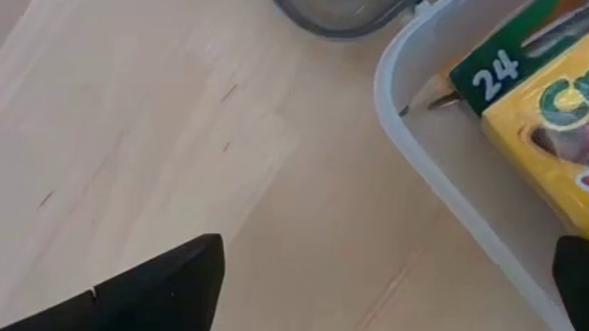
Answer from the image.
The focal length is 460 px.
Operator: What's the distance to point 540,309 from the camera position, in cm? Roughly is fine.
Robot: 13 cm
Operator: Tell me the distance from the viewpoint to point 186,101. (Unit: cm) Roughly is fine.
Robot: 15 cm
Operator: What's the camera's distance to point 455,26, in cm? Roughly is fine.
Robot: 13 cm
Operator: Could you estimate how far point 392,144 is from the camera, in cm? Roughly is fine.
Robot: 14 cm
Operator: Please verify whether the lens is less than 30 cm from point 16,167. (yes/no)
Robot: yes
